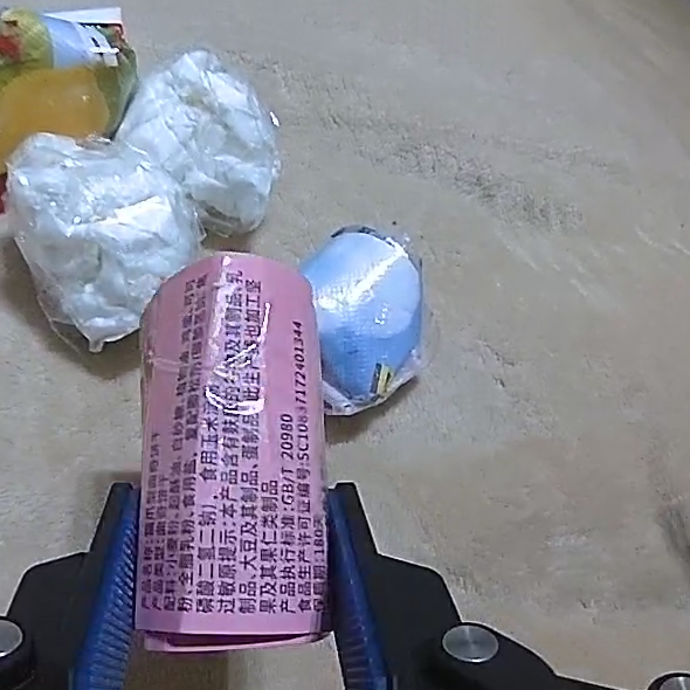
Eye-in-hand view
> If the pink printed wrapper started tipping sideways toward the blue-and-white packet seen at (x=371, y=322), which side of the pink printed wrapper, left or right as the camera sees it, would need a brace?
right
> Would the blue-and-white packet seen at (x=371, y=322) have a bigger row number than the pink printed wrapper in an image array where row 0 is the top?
no
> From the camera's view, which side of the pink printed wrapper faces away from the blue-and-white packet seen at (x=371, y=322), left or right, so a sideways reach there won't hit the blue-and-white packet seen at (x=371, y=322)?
left
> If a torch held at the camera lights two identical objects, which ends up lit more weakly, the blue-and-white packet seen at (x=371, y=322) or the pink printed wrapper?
the blue-and-white packet
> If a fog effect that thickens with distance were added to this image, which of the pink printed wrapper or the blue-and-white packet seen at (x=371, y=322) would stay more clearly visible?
the pink printed wrapper
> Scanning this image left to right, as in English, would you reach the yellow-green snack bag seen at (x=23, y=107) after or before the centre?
before
